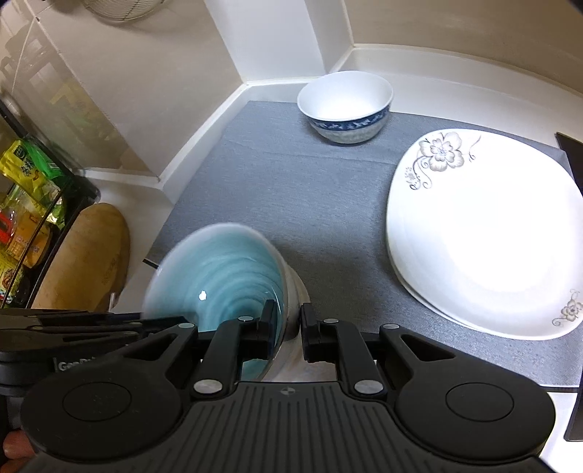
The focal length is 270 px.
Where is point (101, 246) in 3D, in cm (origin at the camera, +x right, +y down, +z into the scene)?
(-29.2, 1.1, 34.7)

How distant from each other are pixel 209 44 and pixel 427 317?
43.5 centimetres

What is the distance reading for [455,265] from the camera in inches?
7.35

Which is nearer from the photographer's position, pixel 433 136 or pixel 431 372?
pixel 431 372

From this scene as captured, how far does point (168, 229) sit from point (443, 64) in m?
0.503

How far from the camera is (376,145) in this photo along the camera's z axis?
12.02 inches

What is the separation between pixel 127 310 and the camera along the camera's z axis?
274 mm

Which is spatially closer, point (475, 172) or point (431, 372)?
point (431, 372)

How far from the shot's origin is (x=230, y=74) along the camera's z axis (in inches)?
14.60

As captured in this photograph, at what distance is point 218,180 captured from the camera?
34.6 centimetres

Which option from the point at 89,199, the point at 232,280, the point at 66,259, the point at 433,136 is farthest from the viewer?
the point at 89,199

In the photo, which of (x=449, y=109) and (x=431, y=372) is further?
(x=449, y=109)

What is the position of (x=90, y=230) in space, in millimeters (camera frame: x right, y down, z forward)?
(-349, -15, 381)

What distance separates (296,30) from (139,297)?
405mm

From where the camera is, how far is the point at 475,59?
0.964ft

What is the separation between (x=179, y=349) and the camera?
0.069 meters

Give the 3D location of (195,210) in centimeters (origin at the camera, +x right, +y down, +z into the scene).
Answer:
(-12.2, -3.6, 33.0)

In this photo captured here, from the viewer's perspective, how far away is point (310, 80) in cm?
36.2

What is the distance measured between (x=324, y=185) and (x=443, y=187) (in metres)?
0.128

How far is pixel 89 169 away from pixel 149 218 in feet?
0.833

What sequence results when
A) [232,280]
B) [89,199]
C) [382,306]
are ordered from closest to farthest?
[232,280]
[382,306]
[89,199]

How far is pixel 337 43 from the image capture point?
35.2cm

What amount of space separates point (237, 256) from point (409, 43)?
0.457m
